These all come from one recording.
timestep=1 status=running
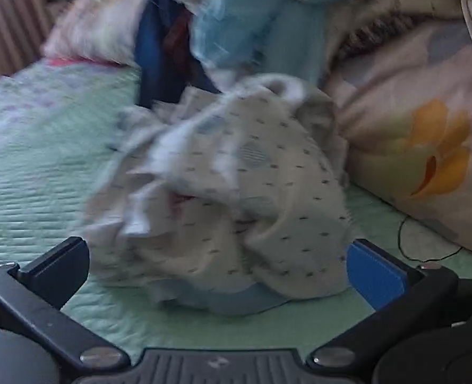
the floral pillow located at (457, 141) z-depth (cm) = 29
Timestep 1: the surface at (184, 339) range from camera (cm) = 31
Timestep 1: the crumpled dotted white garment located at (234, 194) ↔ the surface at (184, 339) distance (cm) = 13
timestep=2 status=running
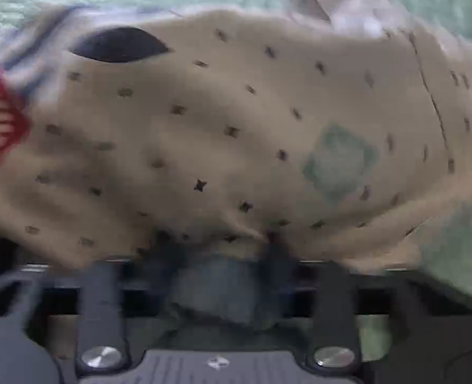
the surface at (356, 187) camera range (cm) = 14
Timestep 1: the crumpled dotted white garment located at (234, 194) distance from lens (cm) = 30
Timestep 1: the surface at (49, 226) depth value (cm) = 49
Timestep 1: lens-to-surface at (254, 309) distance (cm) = 31
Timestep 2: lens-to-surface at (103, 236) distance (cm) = 13
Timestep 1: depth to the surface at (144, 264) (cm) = 34
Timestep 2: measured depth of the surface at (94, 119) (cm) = 14
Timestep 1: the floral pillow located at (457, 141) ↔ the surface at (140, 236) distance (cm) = 28
